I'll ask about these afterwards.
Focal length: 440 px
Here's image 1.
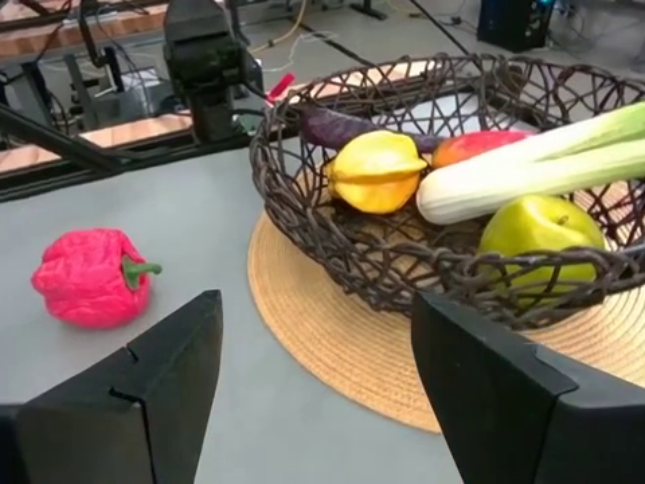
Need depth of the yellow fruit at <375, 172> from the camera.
36.9 cm.
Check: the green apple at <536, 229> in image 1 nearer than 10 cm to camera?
No.
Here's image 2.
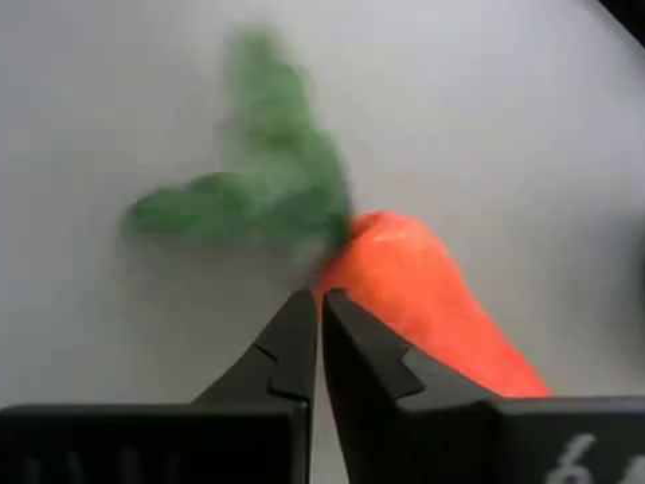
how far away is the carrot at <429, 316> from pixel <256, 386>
9.8 cm.
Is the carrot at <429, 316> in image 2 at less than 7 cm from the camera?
No.
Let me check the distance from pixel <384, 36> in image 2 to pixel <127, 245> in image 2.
14.7 cm.
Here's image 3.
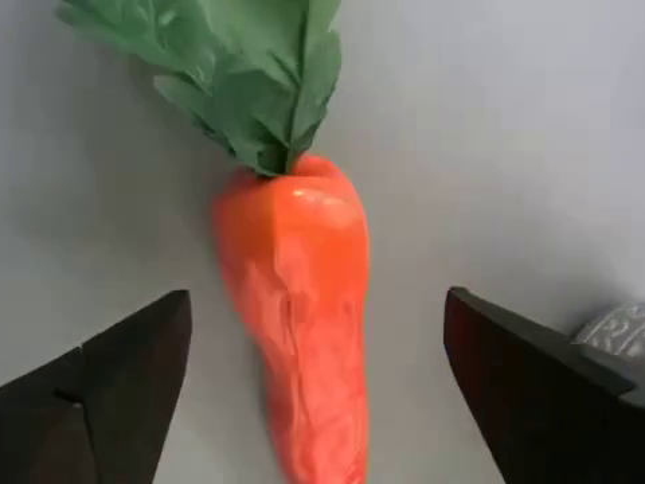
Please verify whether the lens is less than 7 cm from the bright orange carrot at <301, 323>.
No.
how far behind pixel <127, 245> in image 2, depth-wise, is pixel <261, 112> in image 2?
2.9 cm.
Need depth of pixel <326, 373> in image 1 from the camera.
29.2 cm.
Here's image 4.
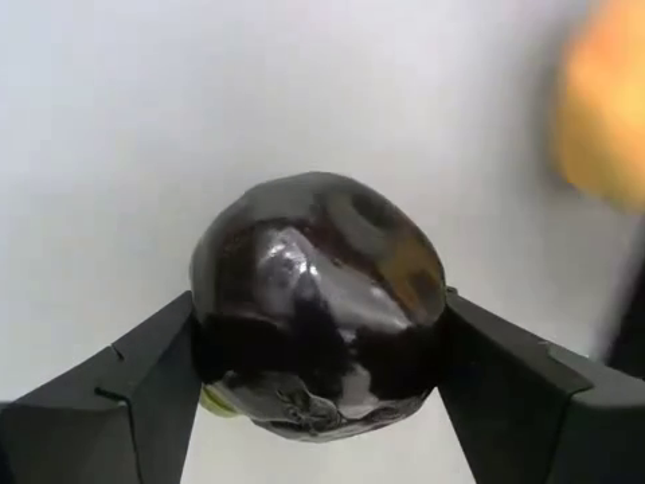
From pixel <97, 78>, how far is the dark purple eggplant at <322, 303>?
10.6 cm.
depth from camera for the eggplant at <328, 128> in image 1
38.3 cm.
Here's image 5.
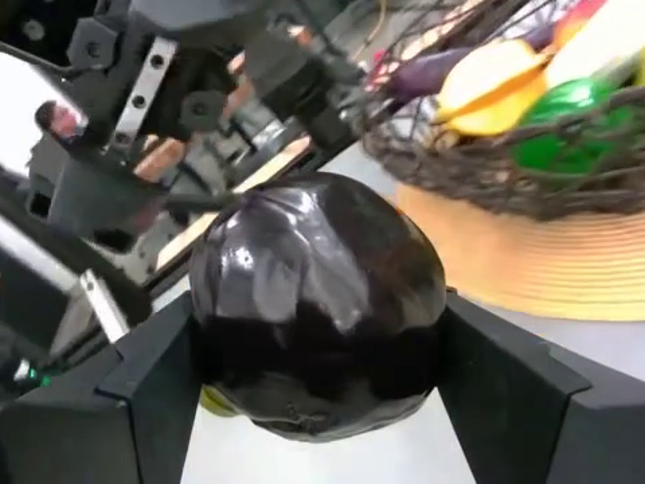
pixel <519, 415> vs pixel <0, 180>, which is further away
Pixel <0, 180>.
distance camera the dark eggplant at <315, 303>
8.1 cm.
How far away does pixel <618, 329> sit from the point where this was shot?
24.0 cm.
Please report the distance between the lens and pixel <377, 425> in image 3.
17.5 cm.
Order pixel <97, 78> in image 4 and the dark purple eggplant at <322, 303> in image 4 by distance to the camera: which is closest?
The dark purple eggplant at <322, 303> in image 4.
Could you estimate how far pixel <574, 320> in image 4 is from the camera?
18.5 cm.
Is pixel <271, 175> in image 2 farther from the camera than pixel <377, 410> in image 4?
Yes.
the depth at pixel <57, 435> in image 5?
4.3 cm.
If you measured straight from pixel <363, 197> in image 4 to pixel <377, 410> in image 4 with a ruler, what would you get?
4.5 cm.
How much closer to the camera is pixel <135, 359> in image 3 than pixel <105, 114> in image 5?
12.8 cm.
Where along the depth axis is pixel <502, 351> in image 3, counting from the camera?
8.4 cm.
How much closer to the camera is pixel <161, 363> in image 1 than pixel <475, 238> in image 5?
27.1 cm.
